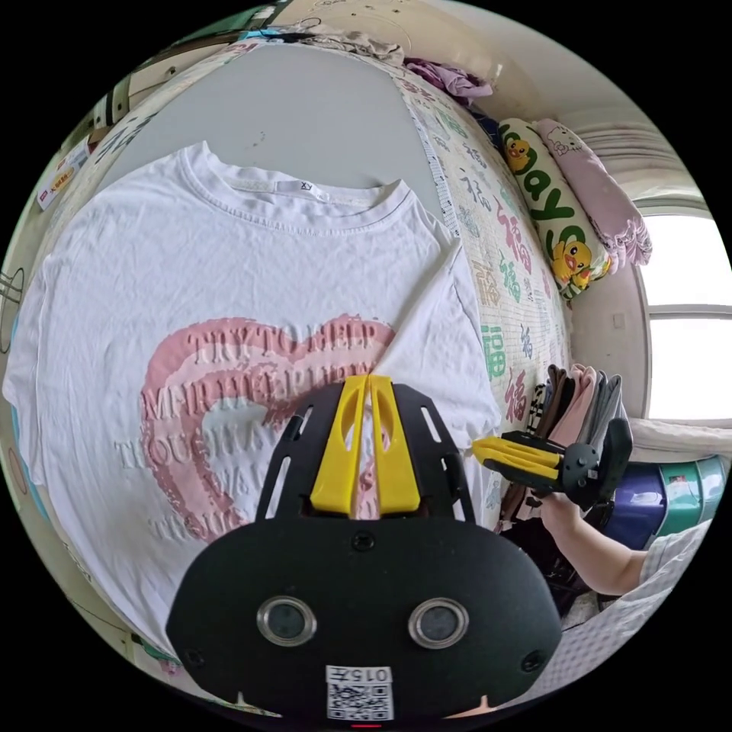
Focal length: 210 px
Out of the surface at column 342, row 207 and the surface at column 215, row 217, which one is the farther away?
the surface at column 342, row 207
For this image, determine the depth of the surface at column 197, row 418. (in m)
0.127 m
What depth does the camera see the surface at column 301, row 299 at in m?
0.169 m
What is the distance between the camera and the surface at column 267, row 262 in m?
0.153 m
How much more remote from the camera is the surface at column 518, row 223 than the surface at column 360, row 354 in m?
0.347 m
